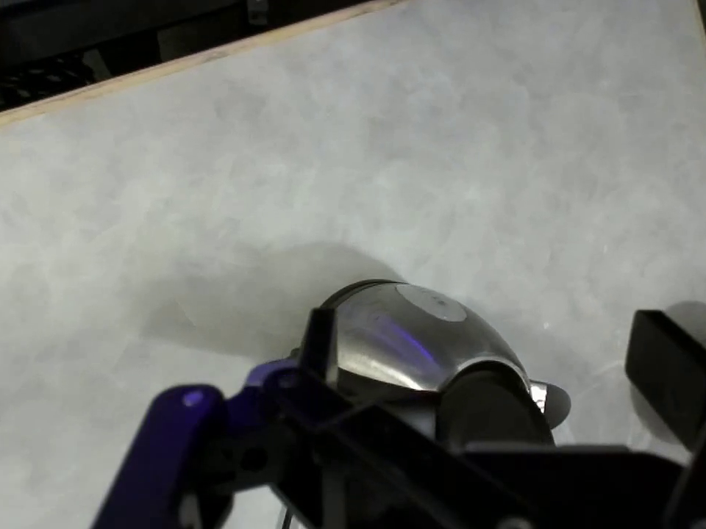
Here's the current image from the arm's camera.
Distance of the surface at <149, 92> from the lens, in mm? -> 497 millimeters
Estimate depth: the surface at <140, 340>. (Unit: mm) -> 503 millimeters
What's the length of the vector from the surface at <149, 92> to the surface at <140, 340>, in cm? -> 22.5 centimeters
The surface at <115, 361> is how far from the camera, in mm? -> 498 millimeters
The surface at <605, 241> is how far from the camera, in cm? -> 65.0 centimeters
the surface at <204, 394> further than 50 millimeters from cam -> yes
